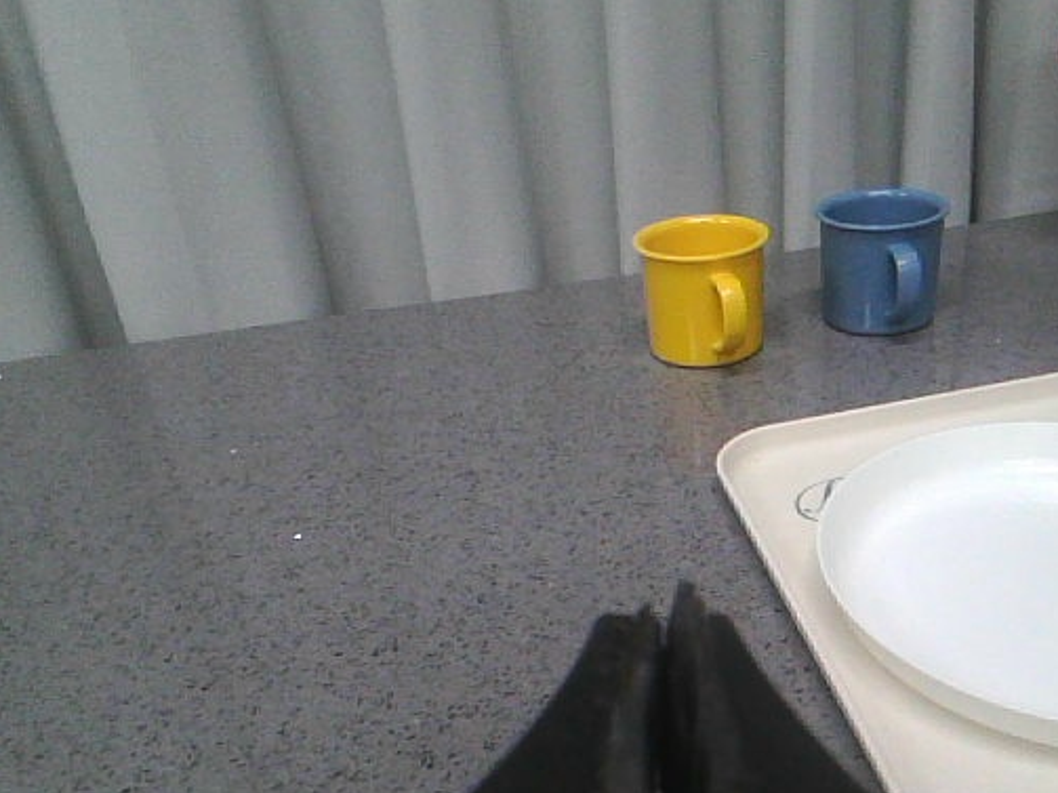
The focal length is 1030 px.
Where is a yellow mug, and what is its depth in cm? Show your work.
Position in the image: (701, 259)
Endpoints: (644, 291), (762, 291)
Size in pixels = 762 - 644 = 118 px
Physical size ≈ 6.8 cm
Distance from the camera = focal length × physical size / size in pixels = 1030 × 6.8 / 118 = 59.4 cm
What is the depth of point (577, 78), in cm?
69.2
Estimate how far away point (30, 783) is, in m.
0.34
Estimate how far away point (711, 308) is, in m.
0.57
